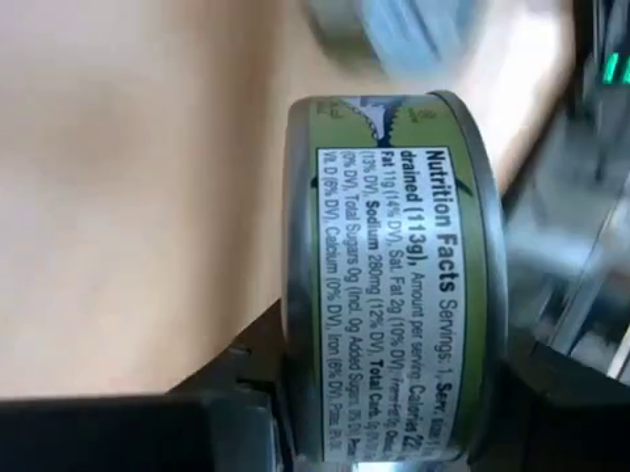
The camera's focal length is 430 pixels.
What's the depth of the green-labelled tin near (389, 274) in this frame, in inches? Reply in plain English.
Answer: 2.7 inches, roughly.
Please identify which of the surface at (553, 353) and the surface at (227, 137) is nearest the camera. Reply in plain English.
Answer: The surface at (553, 353).
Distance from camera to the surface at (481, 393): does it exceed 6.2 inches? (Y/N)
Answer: N
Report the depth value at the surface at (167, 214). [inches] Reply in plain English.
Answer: Looks like 8.4 inches.
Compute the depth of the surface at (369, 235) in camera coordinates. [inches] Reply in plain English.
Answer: Roughly 2.8 inches.
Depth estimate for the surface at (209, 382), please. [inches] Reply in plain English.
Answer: Its depth is about 2.4 inches.
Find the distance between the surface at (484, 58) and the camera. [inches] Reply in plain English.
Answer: Looks like 14.3 inches.
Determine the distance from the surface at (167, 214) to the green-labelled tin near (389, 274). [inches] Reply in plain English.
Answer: Estimated: 6.6 inches.
